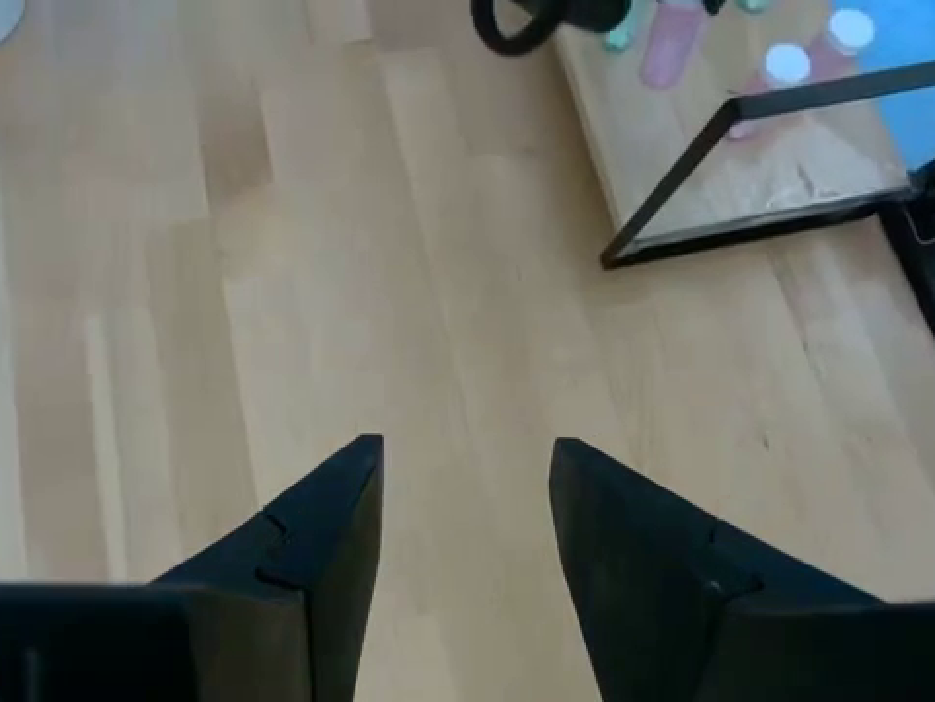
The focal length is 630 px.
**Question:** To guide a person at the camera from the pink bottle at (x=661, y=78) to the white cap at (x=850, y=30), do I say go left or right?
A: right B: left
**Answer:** A: right

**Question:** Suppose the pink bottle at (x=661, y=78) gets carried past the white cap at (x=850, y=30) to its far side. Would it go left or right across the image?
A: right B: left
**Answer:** A: right

